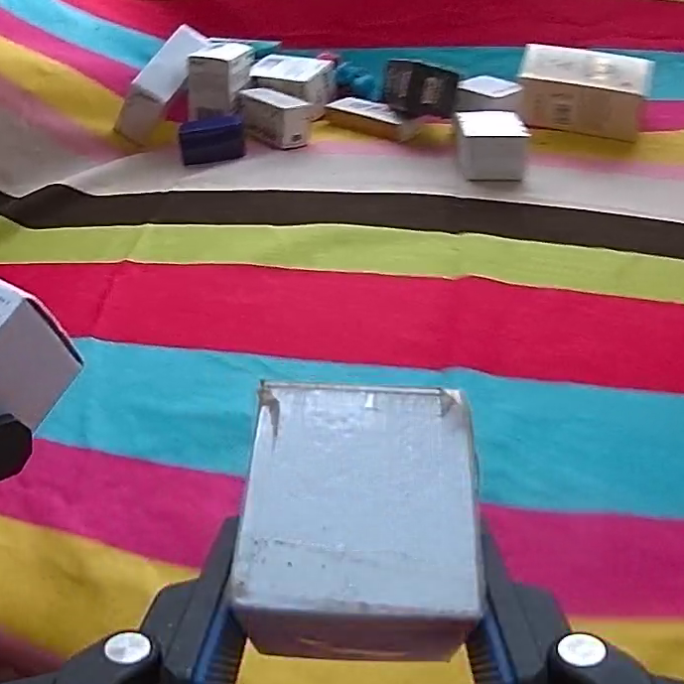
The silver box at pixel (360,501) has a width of 4 centimeters.
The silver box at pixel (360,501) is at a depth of 10 centimeters.
